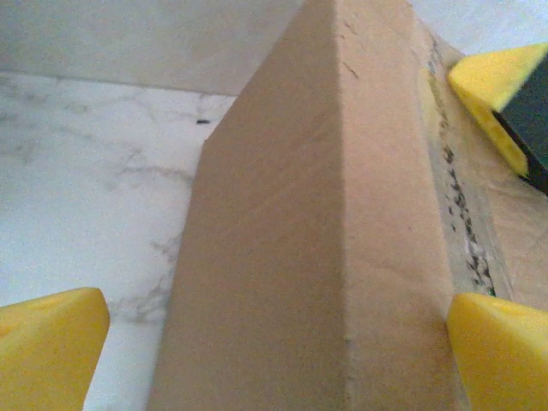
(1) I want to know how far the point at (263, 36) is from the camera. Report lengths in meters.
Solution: About 0.252 meters.
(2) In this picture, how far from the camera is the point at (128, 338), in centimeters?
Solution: 19.3 centimeters from the camera.
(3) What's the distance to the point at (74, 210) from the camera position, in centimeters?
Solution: 20.5 centimeters.
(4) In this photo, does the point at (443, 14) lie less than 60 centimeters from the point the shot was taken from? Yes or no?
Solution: Yes.
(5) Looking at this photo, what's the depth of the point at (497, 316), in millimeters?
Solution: Its depth is about 76 millimeters.
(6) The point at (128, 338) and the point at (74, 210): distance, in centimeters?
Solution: It comes to 8.5 centimeters.
